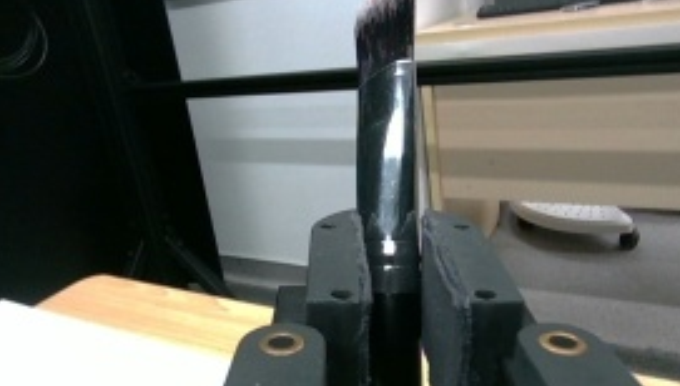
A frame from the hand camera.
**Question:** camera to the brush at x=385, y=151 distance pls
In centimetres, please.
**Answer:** Looks like 12.4 cm.

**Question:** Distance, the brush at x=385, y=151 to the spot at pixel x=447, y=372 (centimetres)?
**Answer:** I'd say 5.6 cm.

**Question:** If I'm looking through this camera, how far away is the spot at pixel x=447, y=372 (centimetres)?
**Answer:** Close to 8.2 cm.

